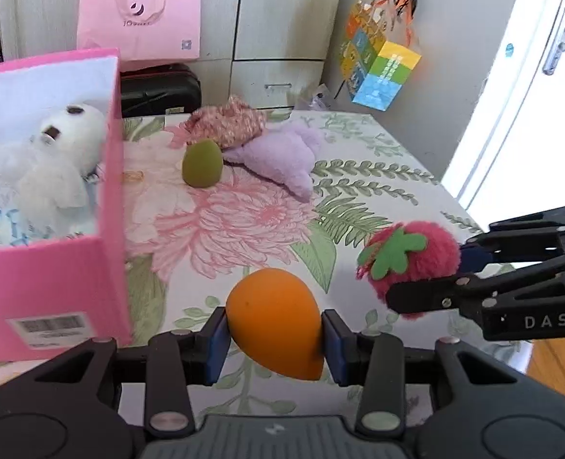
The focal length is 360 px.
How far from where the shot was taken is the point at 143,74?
2.676 ft

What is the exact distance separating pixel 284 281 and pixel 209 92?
42.86 inches

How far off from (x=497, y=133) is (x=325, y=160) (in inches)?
22.44

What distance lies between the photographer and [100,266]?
152mm

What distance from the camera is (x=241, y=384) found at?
0.215m

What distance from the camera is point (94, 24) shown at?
0.686 m

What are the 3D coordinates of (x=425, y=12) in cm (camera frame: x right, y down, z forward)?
(35.8, -53.6, 72.6)

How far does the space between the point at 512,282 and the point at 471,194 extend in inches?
32.41

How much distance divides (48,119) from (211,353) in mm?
299

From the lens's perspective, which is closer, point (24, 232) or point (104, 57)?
point (24, 232)

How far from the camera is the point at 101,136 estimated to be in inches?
12.08

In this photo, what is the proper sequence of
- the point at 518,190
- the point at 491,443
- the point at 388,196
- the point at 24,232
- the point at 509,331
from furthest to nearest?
the point at 518,190, the point at 388,196, the point at 24,232, the point at 509,331, the point at 491,443

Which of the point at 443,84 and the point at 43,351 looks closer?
the point at 43,351

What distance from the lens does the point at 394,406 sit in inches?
2.56

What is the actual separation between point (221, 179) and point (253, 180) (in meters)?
0.033

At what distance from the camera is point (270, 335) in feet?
0.426

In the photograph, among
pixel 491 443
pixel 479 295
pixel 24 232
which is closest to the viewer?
pixel 491 443

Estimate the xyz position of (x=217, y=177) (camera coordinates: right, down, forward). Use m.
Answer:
(-0.064, -0.052, 0.352)

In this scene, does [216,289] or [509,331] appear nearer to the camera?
[509,331]

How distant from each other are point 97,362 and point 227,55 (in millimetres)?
1121

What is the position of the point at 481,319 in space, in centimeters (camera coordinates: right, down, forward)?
(9.2, 4.1, 14.5)

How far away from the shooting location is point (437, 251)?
19.6cm

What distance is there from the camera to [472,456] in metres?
0.047
